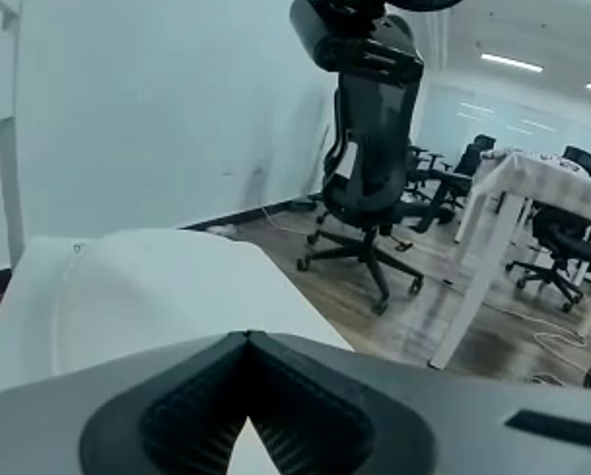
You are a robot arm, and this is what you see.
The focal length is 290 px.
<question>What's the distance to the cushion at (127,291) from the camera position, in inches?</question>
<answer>11.6</answer>
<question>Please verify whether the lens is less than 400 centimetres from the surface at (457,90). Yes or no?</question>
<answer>no</answer>
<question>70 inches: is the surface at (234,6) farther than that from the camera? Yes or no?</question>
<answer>no</answer>
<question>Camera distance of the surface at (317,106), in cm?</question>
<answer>196.6</answer>
